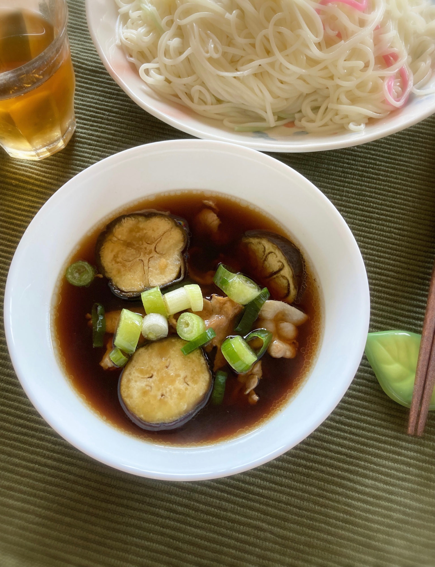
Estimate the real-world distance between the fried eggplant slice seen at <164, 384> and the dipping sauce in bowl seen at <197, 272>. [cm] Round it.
6 centimetres.
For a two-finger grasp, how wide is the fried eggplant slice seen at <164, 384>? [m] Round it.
0.04 metres.
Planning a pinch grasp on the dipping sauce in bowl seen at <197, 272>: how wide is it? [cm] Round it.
12 centimetres.
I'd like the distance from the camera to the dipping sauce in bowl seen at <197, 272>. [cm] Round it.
26 centimetres.
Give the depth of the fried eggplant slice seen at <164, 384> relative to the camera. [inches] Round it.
9 inches.
